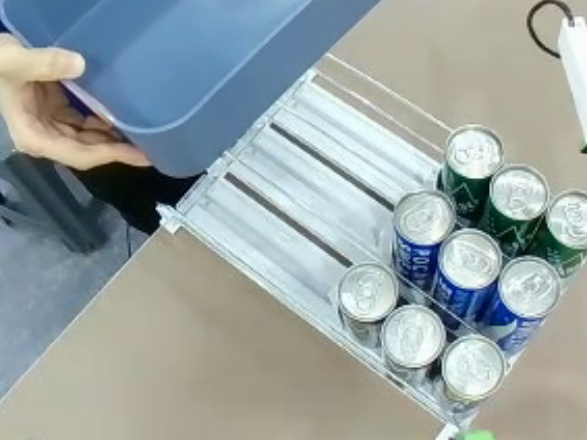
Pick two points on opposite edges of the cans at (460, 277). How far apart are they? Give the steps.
Actual size ≈ 4.6 cm
Opposite edges: (439, 270), (492, 288)
Size in pixels = √((492 − 439)² + (288 − 270)²) = 56 px
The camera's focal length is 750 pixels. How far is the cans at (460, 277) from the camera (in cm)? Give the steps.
Distance from the camera = focal length × actual size / size in pixels = 750 × 4.6 / 56 = 61.6 cm
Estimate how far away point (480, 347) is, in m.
0.574
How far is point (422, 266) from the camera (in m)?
0.631
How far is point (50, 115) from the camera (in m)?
0.544
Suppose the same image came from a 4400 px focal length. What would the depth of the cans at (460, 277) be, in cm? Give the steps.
Distance from the camera = focal length × actual size / size in pixels = 4400 × 4.6 / 56 = 361.4 cm
